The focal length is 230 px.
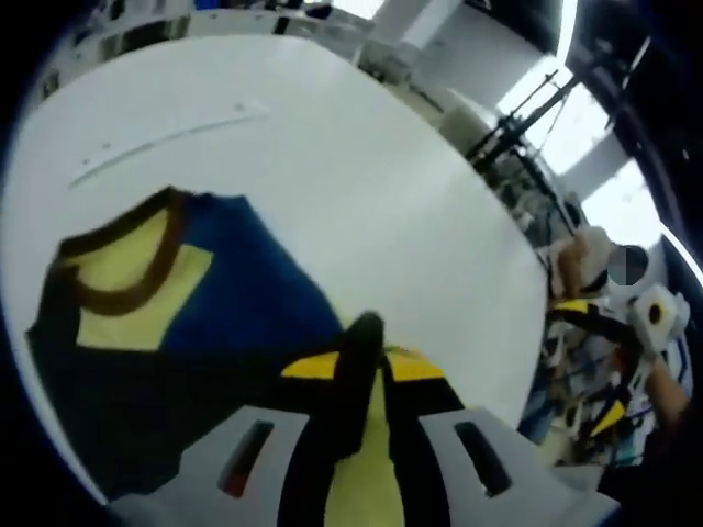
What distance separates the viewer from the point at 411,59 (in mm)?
2657

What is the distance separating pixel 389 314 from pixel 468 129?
6.757 feet

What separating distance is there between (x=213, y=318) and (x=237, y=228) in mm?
70

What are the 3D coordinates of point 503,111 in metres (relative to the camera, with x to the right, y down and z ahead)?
(2.602, -2.644, 3.042)

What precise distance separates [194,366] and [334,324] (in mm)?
105

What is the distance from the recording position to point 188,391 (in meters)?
0.098

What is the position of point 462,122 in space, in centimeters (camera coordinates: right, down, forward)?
(89.4, -117.3, 165.5)

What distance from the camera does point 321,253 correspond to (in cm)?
20.6

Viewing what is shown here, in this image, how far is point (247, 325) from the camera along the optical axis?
138 mm

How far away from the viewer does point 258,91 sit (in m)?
0.286

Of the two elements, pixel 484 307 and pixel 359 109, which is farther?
pixel 359 109

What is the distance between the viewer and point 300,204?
0.221 meters

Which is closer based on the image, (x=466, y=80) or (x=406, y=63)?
(x=406, y=63)

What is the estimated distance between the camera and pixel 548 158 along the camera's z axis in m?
2.672

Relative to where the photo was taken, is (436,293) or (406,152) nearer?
(436,293)

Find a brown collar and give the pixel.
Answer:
[132, 288]

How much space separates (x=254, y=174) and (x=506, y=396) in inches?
16.18

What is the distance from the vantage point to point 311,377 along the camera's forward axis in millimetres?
80

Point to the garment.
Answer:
(360, 335)
